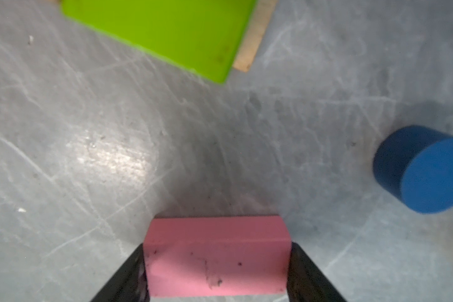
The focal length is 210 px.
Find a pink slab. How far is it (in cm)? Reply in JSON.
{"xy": [205, 256], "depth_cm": 8.6}
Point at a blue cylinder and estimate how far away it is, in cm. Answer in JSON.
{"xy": [427, 164], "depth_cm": 7.7}
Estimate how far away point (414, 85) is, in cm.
8.4
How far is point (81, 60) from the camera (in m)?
0.077
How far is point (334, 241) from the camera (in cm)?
10.5
